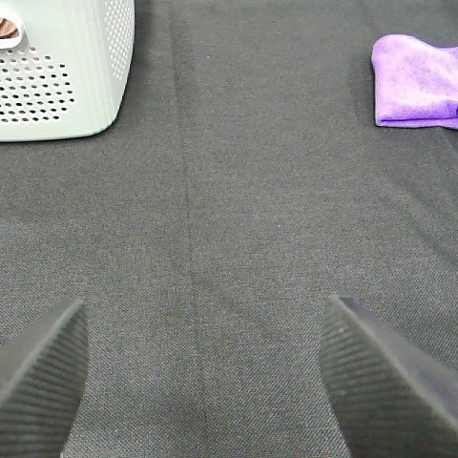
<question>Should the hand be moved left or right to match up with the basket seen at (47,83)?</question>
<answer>Left</answer>
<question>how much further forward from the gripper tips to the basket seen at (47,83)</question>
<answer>327 millimeters</answer>
